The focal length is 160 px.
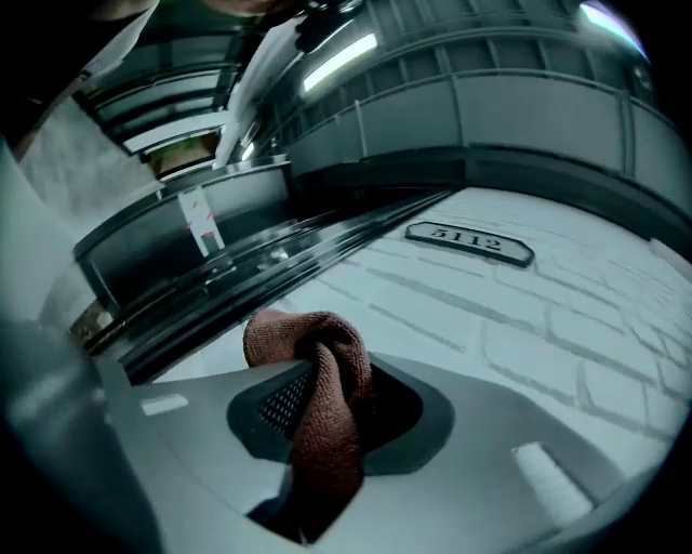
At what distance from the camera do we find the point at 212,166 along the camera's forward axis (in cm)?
438.6

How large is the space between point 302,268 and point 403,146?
170.5 centimetres

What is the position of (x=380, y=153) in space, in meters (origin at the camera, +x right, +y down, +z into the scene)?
(0.356, -1.283, 1.468)

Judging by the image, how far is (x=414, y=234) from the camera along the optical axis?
0.329 m

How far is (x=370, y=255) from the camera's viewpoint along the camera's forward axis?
0.295 m

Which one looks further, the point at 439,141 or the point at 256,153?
the point at 256,153

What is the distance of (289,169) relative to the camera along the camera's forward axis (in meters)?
1.816

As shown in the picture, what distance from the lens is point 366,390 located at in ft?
0.272

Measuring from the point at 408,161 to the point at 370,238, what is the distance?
1.826 metres

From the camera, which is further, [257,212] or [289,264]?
[257,212]

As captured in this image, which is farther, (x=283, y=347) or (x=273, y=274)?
(x=273, y=274)

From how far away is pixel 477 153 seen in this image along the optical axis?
101.2cm

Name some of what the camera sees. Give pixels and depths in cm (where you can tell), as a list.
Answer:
- number plate (471,243): 25.9 cm
- cloth (321,403)

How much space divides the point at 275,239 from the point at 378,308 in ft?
3.592

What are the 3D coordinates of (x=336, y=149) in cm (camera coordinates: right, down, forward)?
(-11.8, -158.3, 176.9)

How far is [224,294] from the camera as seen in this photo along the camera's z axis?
0.184 m

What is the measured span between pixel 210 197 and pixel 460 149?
96.05 inches

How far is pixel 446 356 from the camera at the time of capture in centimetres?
11.9
